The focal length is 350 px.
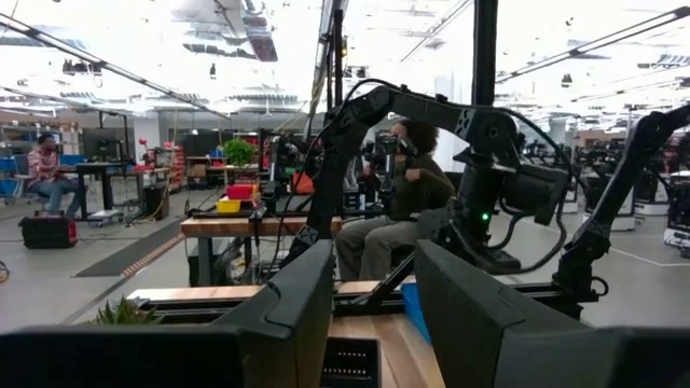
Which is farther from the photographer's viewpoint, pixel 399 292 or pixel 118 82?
pixel 118 82

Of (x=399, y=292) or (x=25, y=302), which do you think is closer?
(x=399, y=292)

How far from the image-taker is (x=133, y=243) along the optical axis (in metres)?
4.016

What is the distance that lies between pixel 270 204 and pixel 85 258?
292.9cm

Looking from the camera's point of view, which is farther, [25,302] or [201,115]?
[201,115]

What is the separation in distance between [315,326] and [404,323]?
0.649 meters

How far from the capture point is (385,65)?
5.006 metres

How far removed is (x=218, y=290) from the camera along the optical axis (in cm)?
81.9

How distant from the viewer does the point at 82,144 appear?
5.039m

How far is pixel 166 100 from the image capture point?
5119 millimetres

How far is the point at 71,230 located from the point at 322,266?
4.948 metres

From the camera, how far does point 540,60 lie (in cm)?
469.1

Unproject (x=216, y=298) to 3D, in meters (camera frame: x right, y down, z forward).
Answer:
(-0.281, 0.217, 0.745)

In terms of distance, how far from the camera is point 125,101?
5093mm

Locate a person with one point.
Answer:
(404,205)

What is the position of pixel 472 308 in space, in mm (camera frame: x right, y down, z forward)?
(25, 22, 68)

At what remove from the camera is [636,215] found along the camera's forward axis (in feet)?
16.419

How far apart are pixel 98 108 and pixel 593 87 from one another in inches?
277.37
